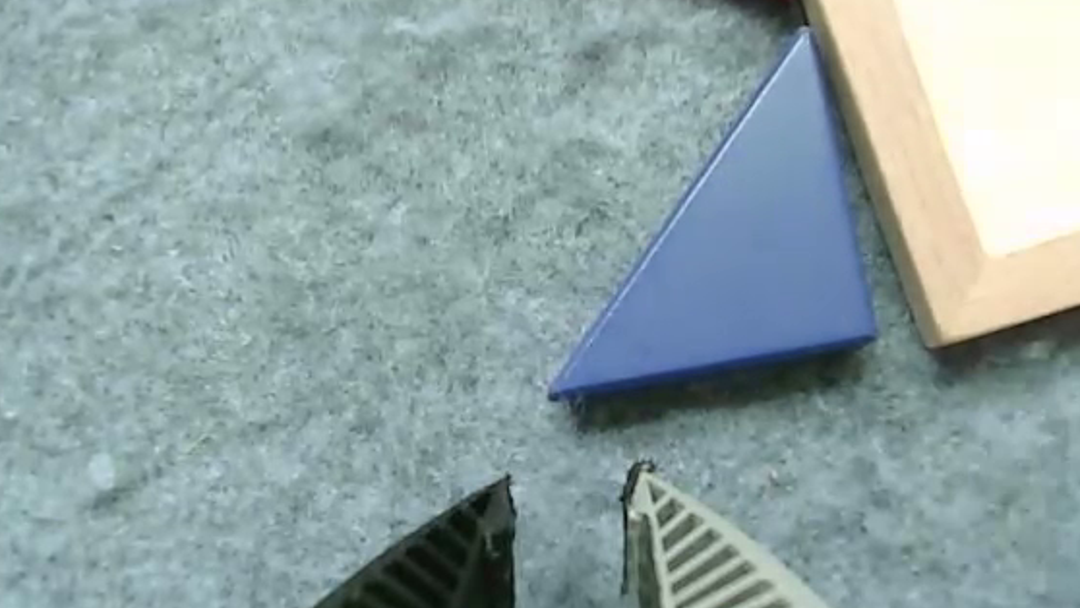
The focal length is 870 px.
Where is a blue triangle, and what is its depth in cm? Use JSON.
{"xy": [736, 254], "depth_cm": 12.6}
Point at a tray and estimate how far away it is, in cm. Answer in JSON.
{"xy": [904, 146], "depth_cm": 12.4}
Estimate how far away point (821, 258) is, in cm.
12.4
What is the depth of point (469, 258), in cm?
14.1
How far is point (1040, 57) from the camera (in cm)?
12.8
